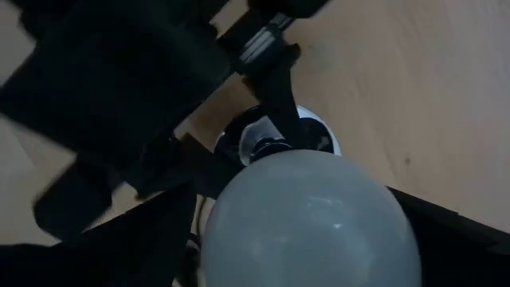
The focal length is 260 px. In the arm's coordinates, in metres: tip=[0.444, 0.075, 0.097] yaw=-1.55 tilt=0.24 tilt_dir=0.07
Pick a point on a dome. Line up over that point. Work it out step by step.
Dome: at (307, 219)
Where the gripper would land: (282, 189)
Error right in the image ≈ 0.002 m
Error up in the image ≈ 0.005 m, ignoring height (the point only appears below the landing spot because of the viewpoint)
Image right, in the arm's axes = (cos(yaw), sin(yaw)) = (cos(-1.55), sin(-1.55)) = (0.021, -1.000)
Image up, in the arm's axes = (-sin(yaw), cos(yaw)) = (1.000, 0.021)
Move = error right · image right + error up · image up = 0.002 · (0.021, -1.000) + 0.005 · (1.000, 0.021) = (0.005, -0.002) m
Goal = tip + move = (0.444, 0.075) + (0.005, -0.002) = (0.449, 0.073) m
Length of the move = √(0.005² + (-0.002)²) = 0.005 m
Lined up before moving (within 0.02 m)? 0.005 < 0.02, so yes
